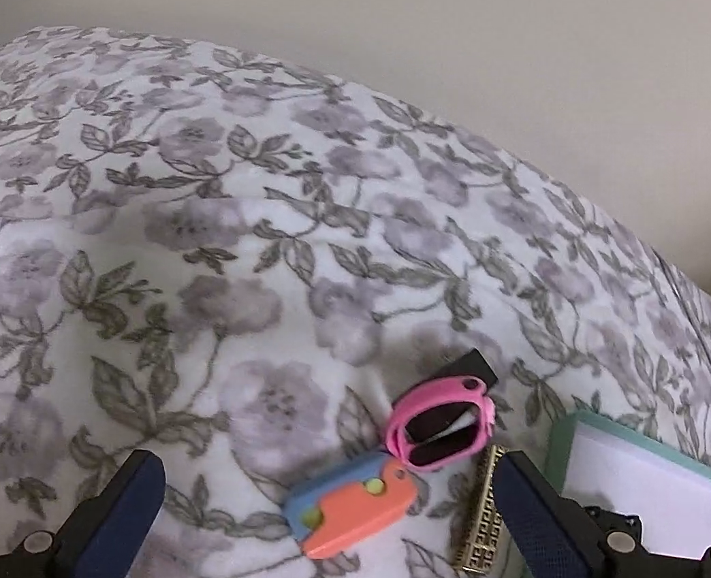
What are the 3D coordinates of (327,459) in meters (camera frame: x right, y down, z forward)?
(-0.015, 0.097, 0.224)

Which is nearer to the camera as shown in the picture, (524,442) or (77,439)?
(77,439)

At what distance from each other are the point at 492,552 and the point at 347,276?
0.206 m

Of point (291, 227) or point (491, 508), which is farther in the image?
point (291, 227)

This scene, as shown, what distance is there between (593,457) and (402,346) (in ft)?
0.569

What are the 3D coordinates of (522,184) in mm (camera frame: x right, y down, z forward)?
(181, -116, 421)

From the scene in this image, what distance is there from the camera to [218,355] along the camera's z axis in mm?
243

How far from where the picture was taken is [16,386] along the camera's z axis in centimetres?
19.4

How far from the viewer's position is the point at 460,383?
0.204 meters

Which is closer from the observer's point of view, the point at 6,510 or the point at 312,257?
the point at 6,510

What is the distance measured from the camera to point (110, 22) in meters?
0.464

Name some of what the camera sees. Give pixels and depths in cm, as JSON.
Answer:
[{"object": "floral bedspread", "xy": [54, 278], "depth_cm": 23.9}, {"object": "gold bar", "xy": [480, 515], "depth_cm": 21.0}, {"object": "pink watch", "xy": [440, 426], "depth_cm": 21.1}, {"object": "orange-and-blue toy knife", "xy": [351, 507], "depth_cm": 19.3}]

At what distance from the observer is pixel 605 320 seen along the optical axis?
0.342 m

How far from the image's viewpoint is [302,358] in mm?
255

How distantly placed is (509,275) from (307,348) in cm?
18.2

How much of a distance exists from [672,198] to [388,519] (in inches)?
20.34

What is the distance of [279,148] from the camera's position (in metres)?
0.361

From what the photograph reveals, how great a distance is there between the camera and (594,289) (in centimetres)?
36.1
